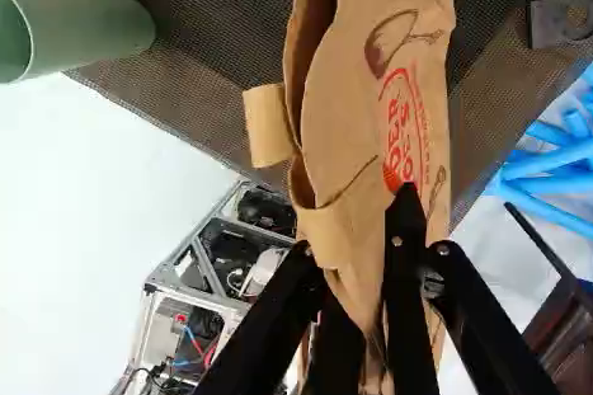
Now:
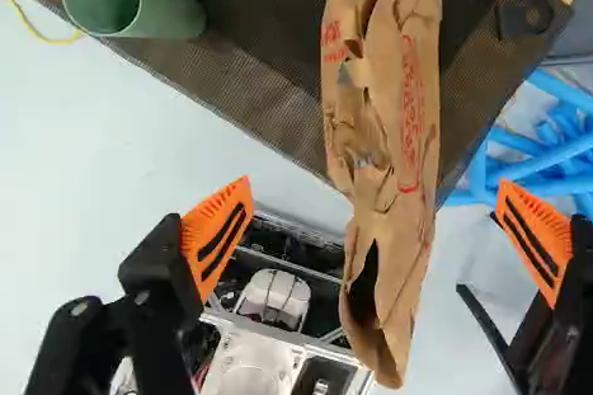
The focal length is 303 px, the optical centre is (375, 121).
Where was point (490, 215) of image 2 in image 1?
[505, 204]
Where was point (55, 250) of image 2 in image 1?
[70, 230]
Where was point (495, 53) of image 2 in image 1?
[522, 65]
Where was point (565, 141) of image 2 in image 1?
out of view
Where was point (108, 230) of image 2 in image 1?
[118, 212]
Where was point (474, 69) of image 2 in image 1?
[493, 84]
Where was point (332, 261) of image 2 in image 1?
hidden
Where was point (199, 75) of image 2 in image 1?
[157, 95]
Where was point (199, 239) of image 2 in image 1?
moved
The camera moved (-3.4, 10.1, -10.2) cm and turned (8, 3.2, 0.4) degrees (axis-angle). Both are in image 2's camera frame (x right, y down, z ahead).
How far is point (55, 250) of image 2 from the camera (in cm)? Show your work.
Match in image 1: (70, 230)
Lens distortion: too large to triangulate
Depth by eye ≈ 114.9 cm
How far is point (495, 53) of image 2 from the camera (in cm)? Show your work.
Match in image 1: (522, 65)
Lens distortion: small
With the camera's turn undone = (522, 65) rotated by (-8, -3.2, -0.4) degrees = (499, 108)
Parallax in y = 108 - 53 = 55 px
Pixels from centre = 108 - 121 = -13 px
Depth = (focal length · move down - pixels from centre · move ahead) / parallax = (303 · 10.1 - (-13) · (-10.2)) / 55 = (3060.3 - 132.6) / 55 = 2927.7 / 55 = 53.2 cm
